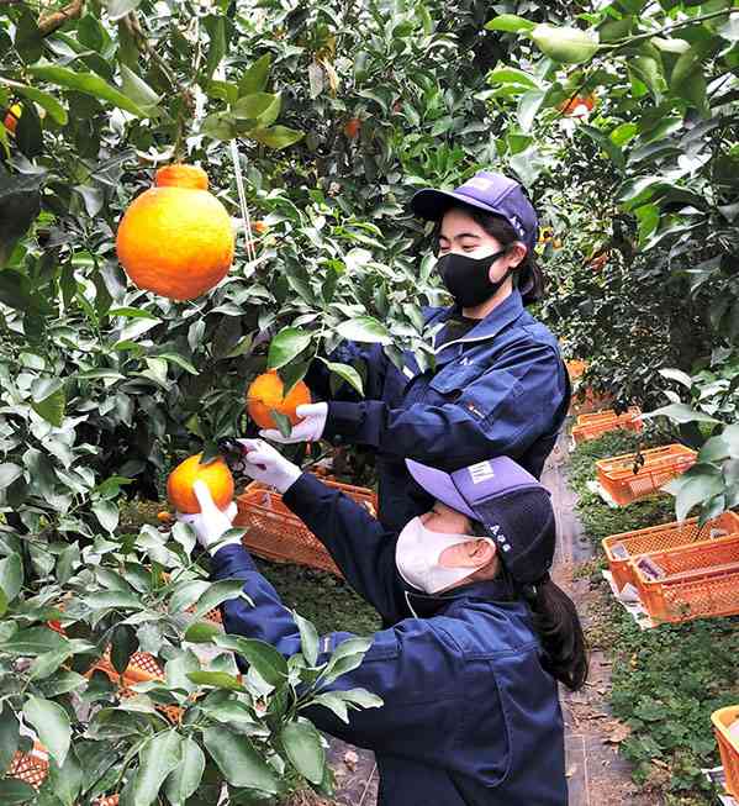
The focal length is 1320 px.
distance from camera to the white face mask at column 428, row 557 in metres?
~1.93 m.
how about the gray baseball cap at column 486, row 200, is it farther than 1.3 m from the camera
Yes.
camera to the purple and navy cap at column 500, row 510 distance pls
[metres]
~1.86 m.
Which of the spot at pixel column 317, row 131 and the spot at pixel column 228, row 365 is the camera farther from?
The spot at pixel column 317, row 131.
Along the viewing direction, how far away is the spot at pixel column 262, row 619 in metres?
~1.74 m.
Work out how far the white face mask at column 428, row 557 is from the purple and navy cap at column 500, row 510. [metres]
~0.14 m.
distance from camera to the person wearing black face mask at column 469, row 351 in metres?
~2.31 m.
